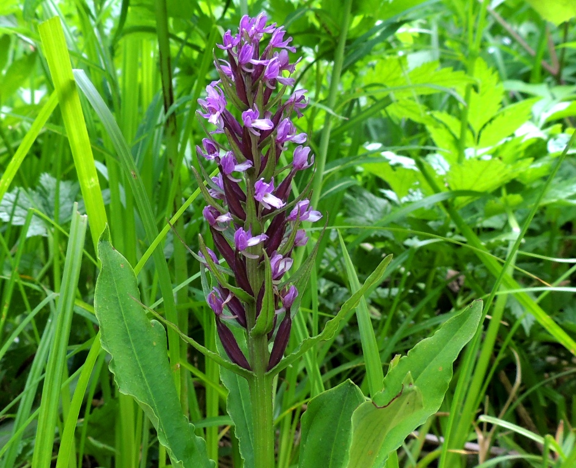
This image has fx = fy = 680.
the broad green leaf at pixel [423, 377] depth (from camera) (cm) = 20.9
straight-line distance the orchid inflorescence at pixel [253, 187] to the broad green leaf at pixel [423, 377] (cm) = 7.8
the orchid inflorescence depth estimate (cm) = 19.8
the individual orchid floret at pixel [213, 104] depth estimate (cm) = 20.4
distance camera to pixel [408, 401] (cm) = 17.9
